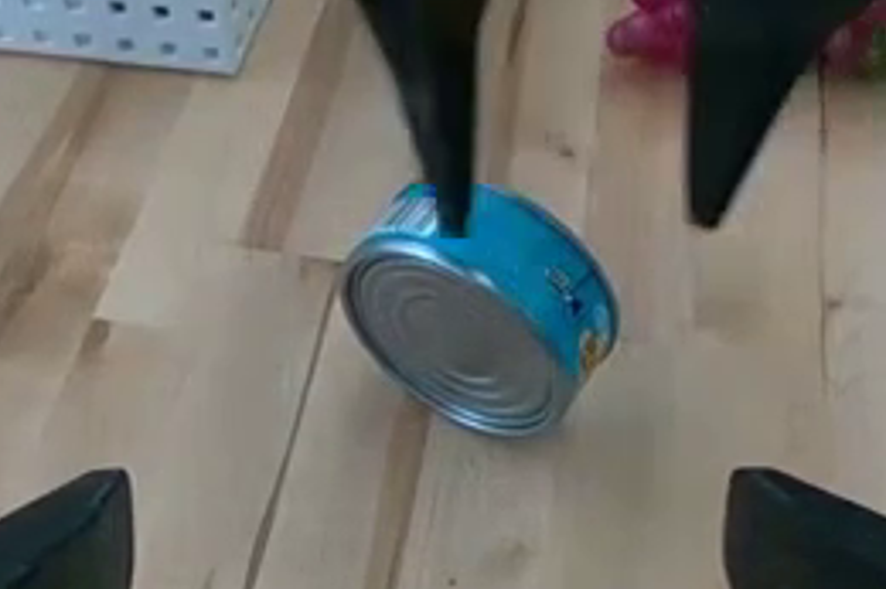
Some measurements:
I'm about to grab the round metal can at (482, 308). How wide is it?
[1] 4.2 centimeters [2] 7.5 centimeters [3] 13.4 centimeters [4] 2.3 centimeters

[2] 7.5 centimeters

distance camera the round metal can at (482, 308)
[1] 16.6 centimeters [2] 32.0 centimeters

[2] 32.0 centimeters

